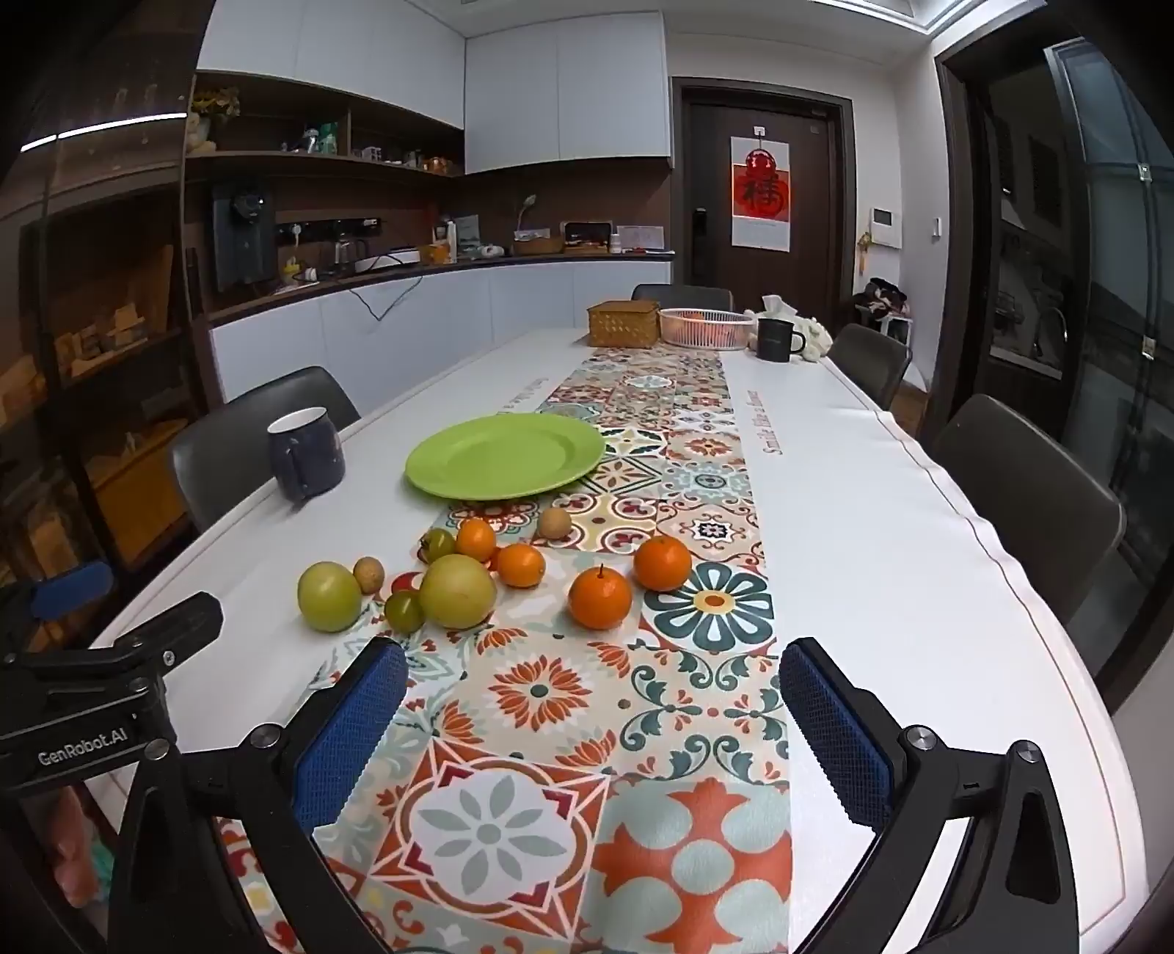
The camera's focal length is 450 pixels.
Q: For a time-of-flight sensor at the lens, would the large yellow-green fruit at (328,588) or the dark blue mug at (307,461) return its echo earlier? Answer the dark blue mug or the large yellow-green fruit at (328,588).
A: The large yellow-green fruit
Q: If a wiper moved leftward across the whole photo, which would it pass later, the orange at (601,594) or the dark blue mug?
A: The dark blue mug
Q: Is the sign of range_to(the dark blue mug) minus range_to(the orange at (601,594)) positive or negative?
A: Positive
Q: To find the dark blue mug in a copy of this photo flipped top-to-bottom, should you look on the left or right?
A: Left
Q: Which direction word would guide someone correctly about where the orange at (601,594) is relative to the large yellow-green fruit at (328,588), right or left?
A: Right
Q: On a crowded shelf, which would be easier to squeeze into a gap, the orange at (601,594) or the dark blue mug?
A: The orange
